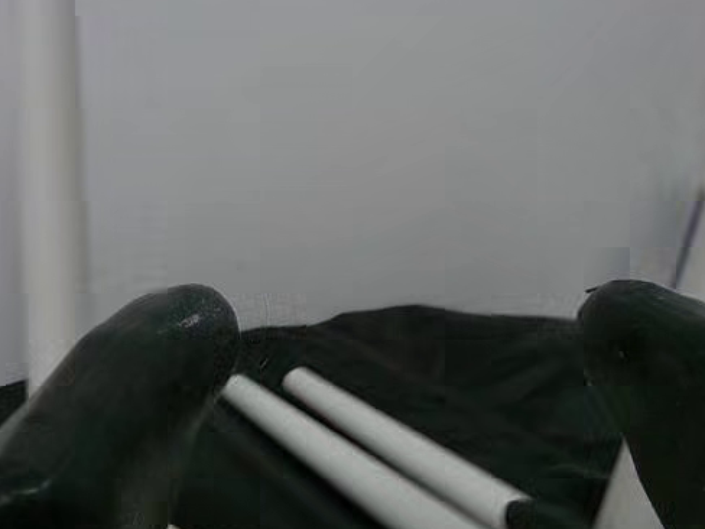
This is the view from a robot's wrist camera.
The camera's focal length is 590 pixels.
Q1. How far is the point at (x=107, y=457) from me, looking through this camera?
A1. 0.061 m.

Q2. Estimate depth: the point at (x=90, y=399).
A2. 0.064 m.

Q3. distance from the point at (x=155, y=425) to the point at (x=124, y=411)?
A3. 0.005 m.

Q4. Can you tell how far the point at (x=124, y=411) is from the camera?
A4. 0.066 m.

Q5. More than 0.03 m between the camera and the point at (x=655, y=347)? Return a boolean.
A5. True

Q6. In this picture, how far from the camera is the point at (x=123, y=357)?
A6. 0.071 m.

